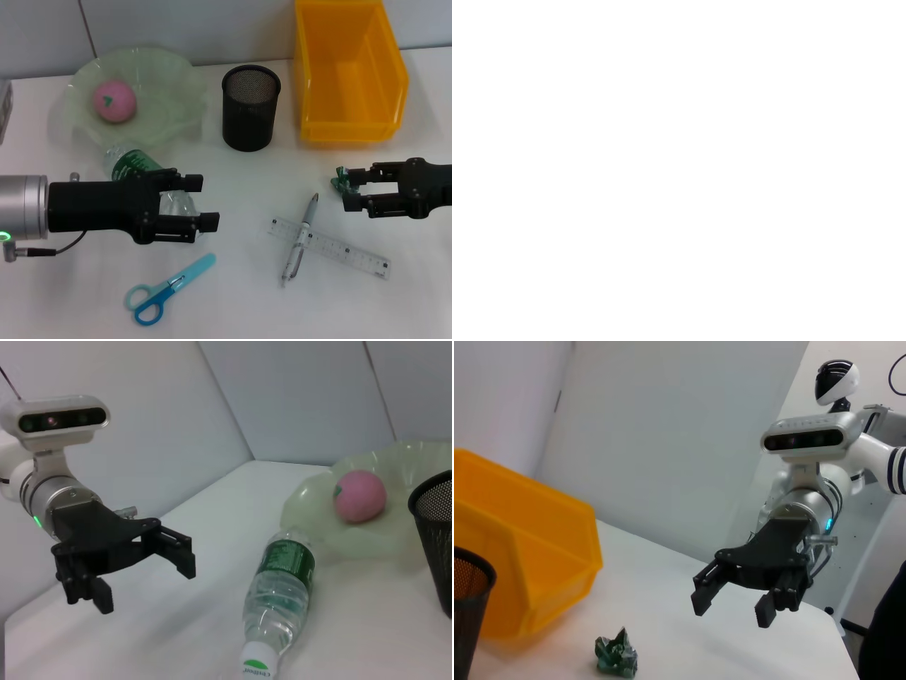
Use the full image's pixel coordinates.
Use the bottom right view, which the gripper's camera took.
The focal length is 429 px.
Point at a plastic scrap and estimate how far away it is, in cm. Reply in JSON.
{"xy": [616, 656], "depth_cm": 40.7}
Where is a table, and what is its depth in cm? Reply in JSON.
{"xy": [665, 609], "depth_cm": 58.0}
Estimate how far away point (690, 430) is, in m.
0.80
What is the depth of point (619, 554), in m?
0.70
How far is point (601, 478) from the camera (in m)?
0.85
